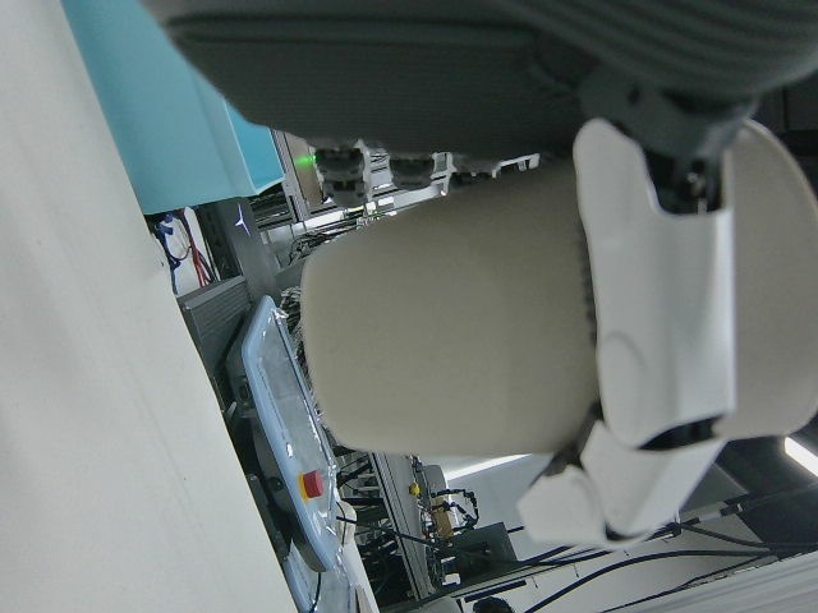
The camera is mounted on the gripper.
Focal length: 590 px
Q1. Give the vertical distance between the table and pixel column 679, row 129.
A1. ~0.230 m

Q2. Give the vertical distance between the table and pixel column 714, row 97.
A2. ~0.233 m

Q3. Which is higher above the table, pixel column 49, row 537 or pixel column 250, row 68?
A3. pixel column 250, row 68

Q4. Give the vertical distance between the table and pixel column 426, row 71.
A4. ~0.205 m

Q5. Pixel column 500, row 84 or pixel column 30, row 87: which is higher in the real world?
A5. pixel column 500, row 84

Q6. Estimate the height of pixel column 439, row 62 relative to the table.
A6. ~0.206 m

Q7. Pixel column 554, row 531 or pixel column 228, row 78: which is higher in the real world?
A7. pixel column 554, row 531

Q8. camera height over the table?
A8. ~0.197 m

